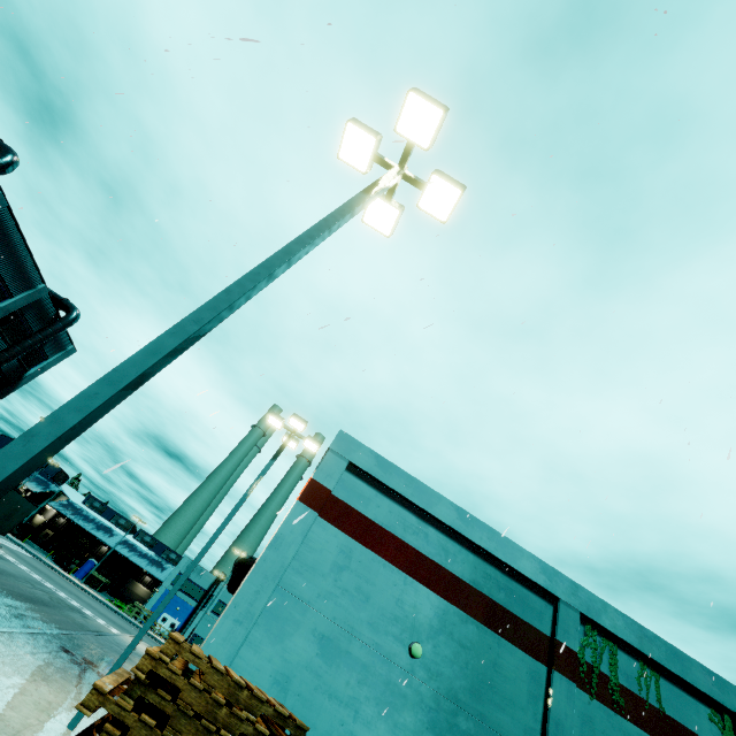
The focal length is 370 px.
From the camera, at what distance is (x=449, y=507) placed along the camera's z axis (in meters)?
15.4

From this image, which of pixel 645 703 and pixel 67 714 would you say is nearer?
pixel 67 714

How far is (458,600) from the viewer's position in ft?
44.7

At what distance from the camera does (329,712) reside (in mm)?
10695

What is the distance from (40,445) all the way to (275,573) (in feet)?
37.5

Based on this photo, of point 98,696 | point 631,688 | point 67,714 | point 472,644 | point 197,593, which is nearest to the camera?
point 98,696

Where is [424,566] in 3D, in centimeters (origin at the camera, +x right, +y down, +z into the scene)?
(216, 751, 1394)

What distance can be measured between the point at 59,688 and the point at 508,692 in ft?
46.4

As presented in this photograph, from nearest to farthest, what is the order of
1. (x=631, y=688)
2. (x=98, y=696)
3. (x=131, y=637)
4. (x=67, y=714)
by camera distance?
(x=98, y=696), (x=67, y=714), (x=631, y=688), (x=131, y=637)

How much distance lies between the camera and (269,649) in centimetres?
1106

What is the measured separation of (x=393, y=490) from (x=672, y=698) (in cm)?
1320

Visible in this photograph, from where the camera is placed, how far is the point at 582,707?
13.0 meters

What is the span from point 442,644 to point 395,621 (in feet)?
6.00

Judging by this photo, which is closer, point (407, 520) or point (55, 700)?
point (55, 700)

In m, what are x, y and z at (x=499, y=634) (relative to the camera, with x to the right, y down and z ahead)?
(4.81, 9.73, 13.45)

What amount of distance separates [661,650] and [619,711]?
3363mm

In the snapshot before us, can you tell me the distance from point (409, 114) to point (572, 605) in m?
17.8

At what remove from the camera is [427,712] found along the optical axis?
37.6ft

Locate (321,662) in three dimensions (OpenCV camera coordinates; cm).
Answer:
(-143, 904, 1128)

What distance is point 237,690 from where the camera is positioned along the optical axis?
4.21m

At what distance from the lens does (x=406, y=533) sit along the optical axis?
14.4m

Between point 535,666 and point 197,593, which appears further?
point 197,593

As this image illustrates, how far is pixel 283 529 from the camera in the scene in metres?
12.9
